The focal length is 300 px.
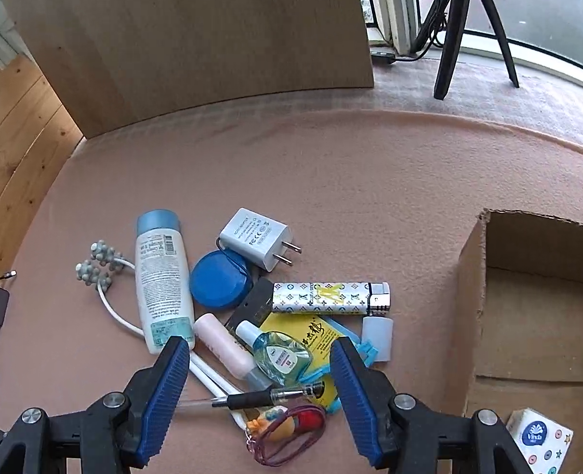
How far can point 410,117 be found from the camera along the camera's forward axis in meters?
0.28

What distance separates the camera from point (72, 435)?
0.05 metres

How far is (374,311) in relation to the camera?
191mm

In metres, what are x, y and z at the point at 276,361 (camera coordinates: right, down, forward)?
(-0.008, 0.078, 0.177)

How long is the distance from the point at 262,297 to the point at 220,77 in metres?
0.31

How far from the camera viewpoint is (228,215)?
0.28 m

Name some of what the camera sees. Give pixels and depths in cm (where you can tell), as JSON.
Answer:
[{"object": "open brown cardboard box", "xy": [469, 317], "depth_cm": 14.1}, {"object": "small glass-look blue bottle", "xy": [282, 357]}]

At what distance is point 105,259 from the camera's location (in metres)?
0.26

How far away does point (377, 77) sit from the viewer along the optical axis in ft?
1.09

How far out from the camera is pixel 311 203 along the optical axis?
258mm

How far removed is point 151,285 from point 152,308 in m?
0.02

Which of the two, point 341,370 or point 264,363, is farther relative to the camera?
point 264,363

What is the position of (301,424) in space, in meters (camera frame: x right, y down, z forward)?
(0.009, 0.114, 0.157)

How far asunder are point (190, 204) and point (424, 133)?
0.25 metres

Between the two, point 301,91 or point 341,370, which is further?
point 301,91

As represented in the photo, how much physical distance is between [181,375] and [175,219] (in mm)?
208

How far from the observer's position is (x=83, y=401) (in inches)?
8.40

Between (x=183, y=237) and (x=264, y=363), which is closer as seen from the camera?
(x=264, y=363)
